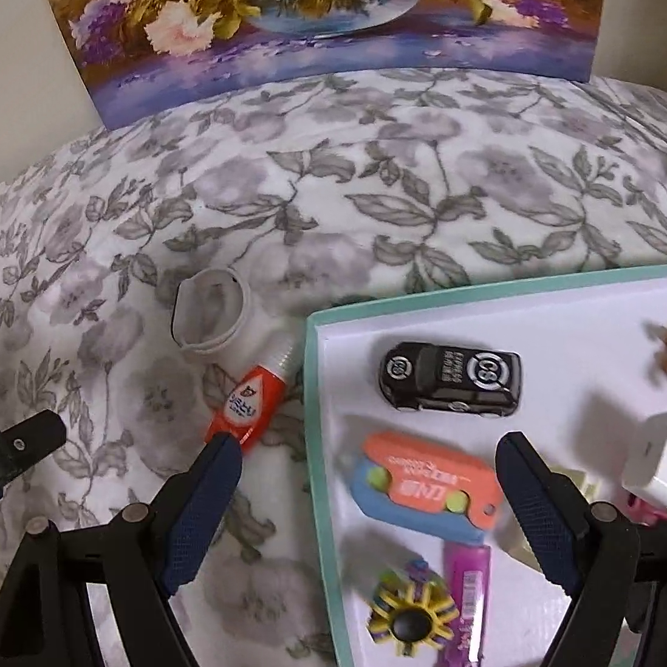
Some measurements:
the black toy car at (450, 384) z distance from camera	16.6 cm.
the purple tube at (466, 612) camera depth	14.0 cm.
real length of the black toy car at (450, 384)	7.0 cm.
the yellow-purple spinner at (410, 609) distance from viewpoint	12.0 cm.
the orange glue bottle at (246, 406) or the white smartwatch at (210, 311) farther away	The white smartwatch.
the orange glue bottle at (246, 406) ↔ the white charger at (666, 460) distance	21.0 cm.
